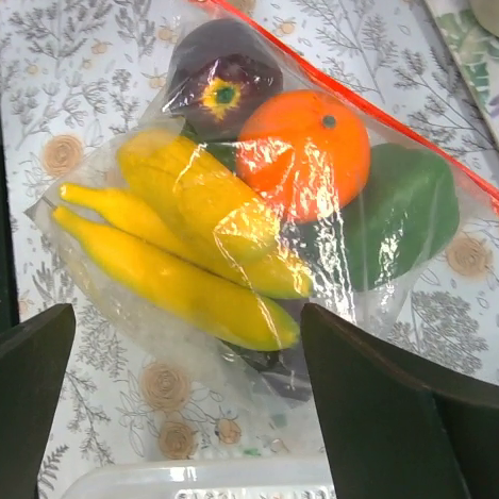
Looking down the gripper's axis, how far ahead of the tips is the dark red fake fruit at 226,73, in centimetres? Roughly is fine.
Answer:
About 16 cm
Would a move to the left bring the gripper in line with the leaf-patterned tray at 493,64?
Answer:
Nope
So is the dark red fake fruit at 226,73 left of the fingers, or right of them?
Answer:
Right
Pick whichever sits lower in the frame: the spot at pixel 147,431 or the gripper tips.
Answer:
The spot at pixel 147,431
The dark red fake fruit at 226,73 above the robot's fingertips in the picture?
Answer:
Yep
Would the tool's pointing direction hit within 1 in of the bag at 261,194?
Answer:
Nope
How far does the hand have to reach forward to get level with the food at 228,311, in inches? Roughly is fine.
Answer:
About 2 in
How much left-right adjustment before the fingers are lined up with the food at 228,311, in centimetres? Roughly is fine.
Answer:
2 cm right
